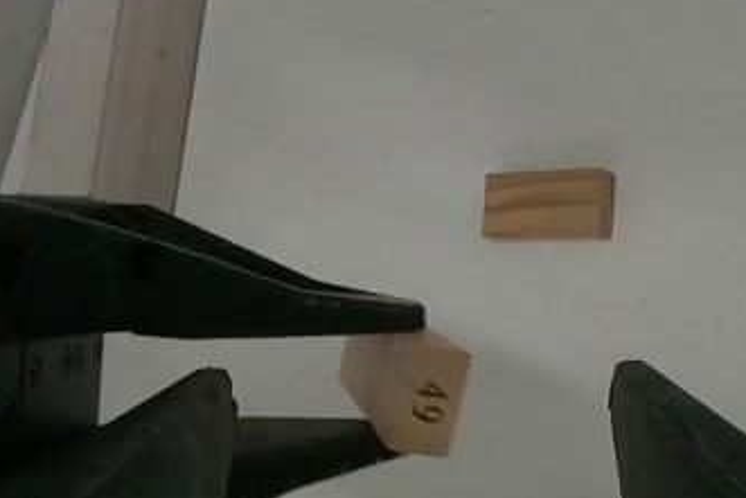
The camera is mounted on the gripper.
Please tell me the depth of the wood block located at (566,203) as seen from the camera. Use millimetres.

387 millimetres

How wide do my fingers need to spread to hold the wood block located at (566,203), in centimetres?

2.9 centimetres

